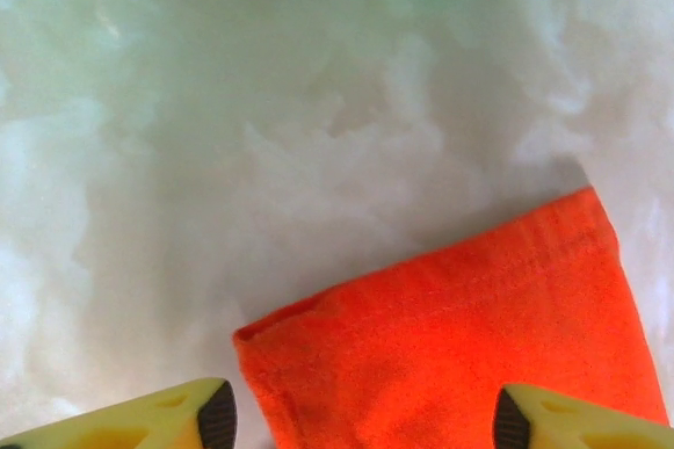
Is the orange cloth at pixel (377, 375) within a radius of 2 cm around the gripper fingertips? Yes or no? No.
